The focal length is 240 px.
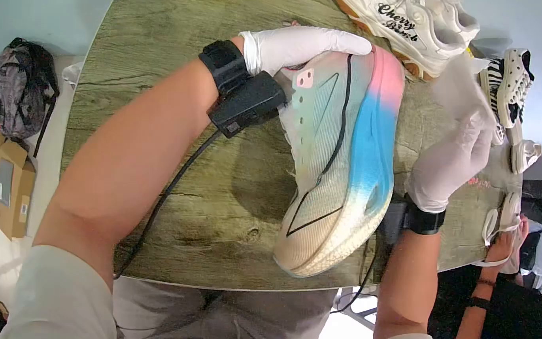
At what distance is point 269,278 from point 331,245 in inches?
5.39

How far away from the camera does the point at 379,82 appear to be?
238 mm

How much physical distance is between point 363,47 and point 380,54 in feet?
0.154

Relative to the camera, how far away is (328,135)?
0.689 ft

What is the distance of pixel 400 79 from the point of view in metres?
0.245

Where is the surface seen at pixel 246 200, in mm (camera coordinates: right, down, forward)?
(-29, 36, 283)

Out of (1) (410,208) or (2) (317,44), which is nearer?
(2) (317,44)

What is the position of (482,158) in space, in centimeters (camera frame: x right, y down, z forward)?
(24.0, -1.4, 19.9)

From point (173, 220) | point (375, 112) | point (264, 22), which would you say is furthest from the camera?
point (264, 22)

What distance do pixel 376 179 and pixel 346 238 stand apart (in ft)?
0.201

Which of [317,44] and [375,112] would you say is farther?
[375,112]

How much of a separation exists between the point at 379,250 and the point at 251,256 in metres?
0.186

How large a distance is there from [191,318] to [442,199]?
0.431m

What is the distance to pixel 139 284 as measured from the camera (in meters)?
0.339

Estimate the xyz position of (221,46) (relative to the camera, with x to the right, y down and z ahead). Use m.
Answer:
(-0.050, -0.122, 0.216)

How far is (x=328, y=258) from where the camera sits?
188mm

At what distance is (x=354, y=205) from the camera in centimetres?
19.2

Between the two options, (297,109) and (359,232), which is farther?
(297,109)

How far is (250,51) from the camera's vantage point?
21.8 cm

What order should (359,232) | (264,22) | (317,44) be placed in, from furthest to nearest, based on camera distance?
(264,22)
(317,44)
(359,232)

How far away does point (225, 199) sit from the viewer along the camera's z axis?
0.276m

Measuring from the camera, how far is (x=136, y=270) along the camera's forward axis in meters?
0.242

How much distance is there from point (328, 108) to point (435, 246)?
0.793 feet
